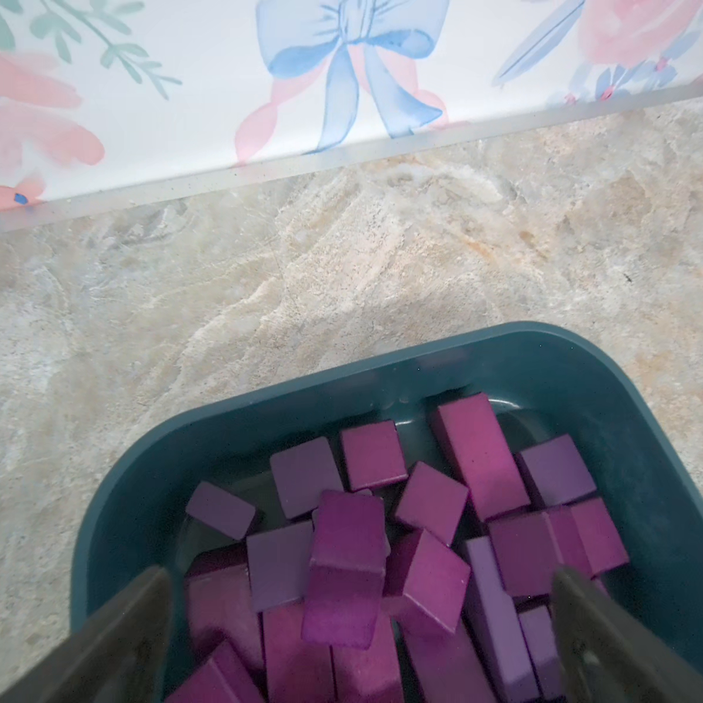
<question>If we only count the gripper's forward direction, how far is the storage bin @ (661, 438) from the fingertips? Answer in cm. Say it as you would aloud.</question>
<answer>Eight centimetres</answer>
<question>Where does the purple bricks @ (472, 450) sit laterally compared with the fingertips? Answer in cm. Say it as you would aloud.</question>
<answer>Right: six centimetres</answer>
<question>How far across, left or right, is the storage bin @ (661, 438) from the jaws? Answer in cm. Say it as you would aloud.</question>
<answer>Right: thirteen centimetres</answer>
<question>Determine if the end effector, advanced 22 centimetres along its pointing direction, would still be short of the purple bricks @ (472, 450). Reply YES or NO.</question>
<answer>NO</answer>
